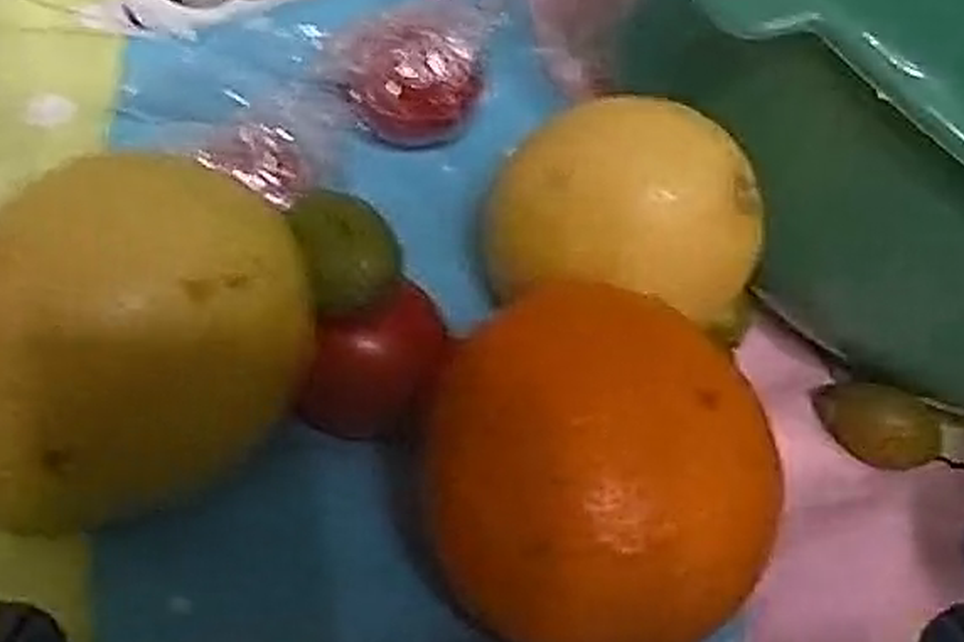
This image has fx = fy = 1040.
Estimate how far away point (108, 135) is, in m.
0.207
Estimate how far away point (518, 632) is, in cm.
15.7
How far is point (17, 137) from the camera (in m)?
0.197
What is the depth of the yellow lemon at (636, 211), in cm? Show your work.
Real span ≈ 5.5 cm
Edge pixels: (492, 184), (763, 236)
Span in pixels = √((763 − 492)² + (236 − 184)²) = 276 px
Distance from the camera = focal length × real span ÷ span in pixels = 1040 × 5.5 ÷ 276 = 20.7 cm
